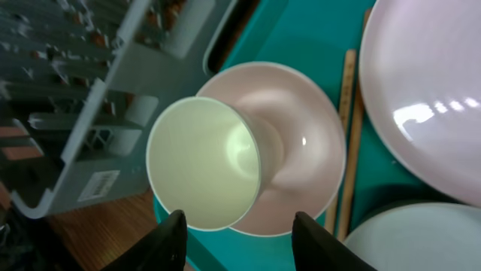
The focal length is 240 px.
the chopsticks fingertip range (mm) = 126
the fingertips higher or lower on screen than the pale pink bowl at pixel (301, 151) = lower
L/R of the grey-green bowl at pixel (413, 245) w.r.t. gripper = right
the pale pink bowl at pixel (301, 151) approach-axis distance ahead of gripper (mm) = 104
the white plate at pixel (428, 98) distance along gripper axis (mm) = 87
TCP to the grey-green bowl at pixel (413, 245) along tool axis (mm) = 49
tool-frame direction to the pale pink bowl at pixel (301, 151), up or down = down
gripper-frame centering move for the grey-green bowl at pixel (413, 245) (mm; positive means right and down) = (121, 67)
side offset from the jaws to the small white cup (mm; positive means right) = -27
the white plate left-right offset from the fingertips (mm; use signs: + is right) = 128
